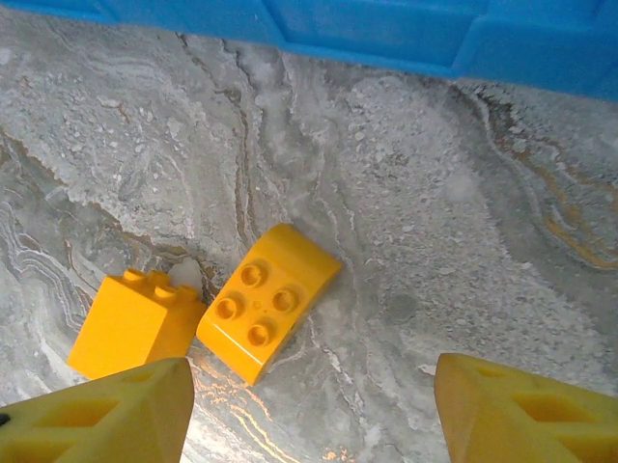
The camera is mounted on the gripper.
- Which would a vertical shutter slit moving right-to-left across the frame expose last, the curved brick @ (266,302) or the square brick @ (136,323)?
- The square brick.
- If the square brick @ (136,323) is nudged a bit to the right in the camera view, does the horizontal gap between it and the curved brick @ (266,302) shrink?
- Yes.
